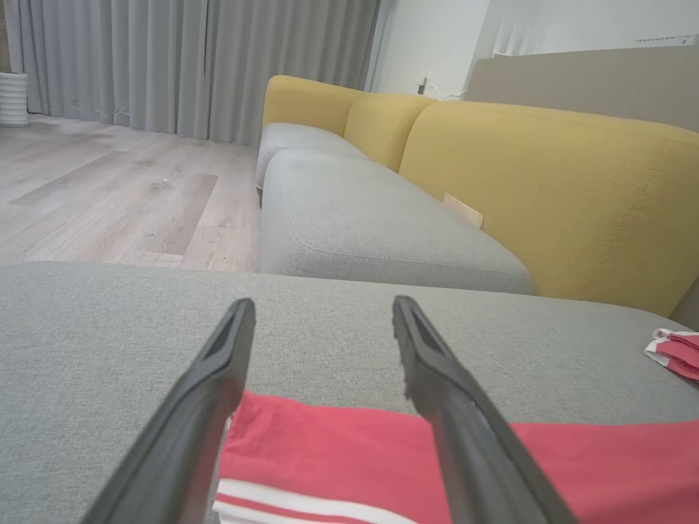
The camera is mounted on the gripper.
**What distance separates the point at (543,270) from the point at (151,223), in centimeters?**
138.6 cm.

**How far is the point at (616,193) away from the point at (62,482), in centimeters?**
90.8 cm.

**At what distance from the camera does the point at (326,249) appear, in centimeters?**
67.6 cm.

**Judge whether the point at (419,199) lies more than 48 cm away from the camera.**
Yes.

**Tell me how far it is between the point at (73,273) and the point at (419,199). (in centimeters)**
91.4 cm.

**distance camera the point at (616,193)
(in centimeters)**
72.4 cm.

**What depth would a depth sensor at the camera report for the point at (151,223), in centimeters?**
140.5 cm.

